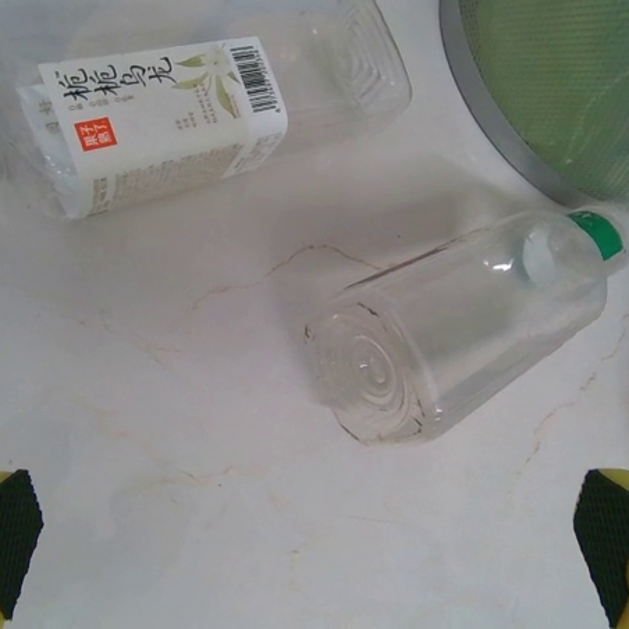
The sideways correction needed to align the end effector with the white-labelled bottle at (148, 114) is 0.051 m to the left.
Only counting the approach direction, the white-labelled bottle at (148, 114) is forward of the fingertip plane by 0.118 m.
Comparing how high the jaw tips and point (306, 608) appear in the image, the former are higher.
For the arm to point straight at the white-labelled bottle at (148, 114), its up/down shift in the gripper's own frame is 0.047 m up.
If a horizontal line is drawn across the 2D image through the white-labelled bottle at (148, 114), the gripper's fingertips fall below it.
